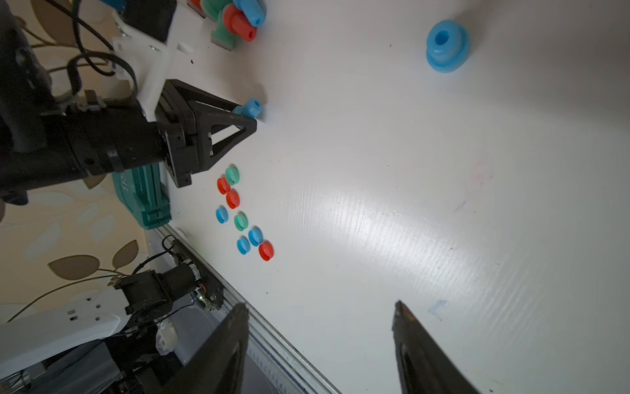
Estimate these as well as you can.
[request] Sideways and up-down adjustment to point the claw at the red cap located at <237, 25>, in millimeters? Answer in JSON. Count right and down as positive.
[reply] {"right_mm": -92, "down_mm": -132}
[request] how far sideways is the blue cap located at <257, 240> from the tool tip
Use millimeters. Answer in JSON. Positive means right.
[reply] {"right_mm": -98}
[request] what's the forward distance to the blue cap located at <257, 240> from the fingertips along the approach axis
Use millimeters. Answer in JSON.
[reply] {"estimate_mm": 206}
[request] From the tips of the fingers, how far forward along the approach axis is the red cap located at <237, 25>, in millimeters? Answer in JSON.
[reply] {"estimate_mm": 223}
